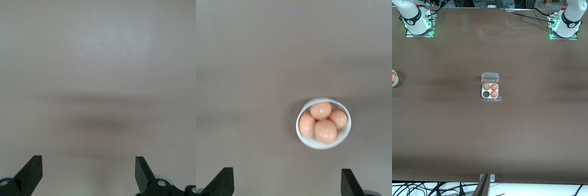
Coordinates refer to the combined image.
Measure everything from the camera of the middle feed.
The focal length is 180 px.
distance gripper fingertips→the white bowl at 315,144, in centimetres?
25.3 centimetres

